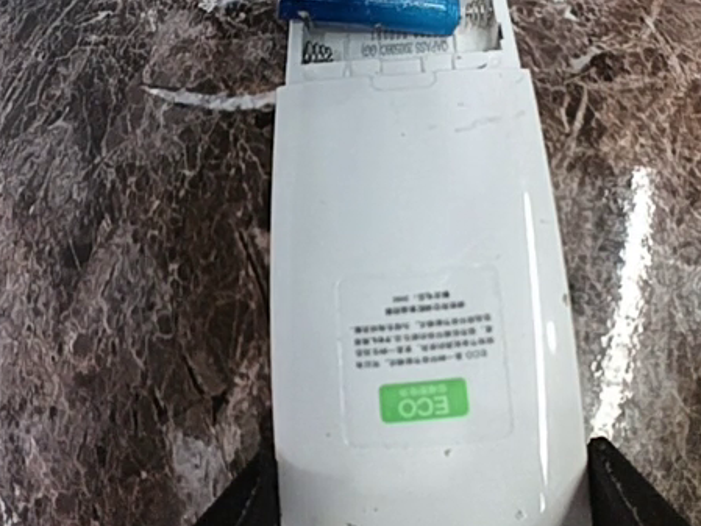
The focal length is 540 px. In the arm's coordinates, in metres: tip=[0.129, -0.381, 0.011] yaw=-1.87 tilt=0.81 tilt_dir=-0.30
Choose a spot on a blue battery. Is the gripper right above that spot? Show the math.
Blue battery: at (319, 0)
Where the gripper would land: (438, 470)
Error right in the image ~ -0.025 m
Error up in the image ~ 0.097 m
Image right, in the arm's axes = (cos(yaw), sin(yaw)) = (cos(-1.87), sin(-1.87)) = (-0.295, -0.956)
Image up, in the arm's axes = (-sin(yaw), cos(yaw)) = (0.956, -0.295)
Move = error right * image right + error up * image up = -0.025 * (-0.295, -0.956) + 0.097 * (0.956, -0.295) = (0.100, -0.005) m
Target = tip + move = (0.129, -0.381) + (0.100, -0.005) = (0.229, -0.386) m
Length of the move = sqrt(0.100**2 + (-0.005)**2) = 0.100 m
Lined up (within 0.02 m)? 0.100 >= 0.02, so no
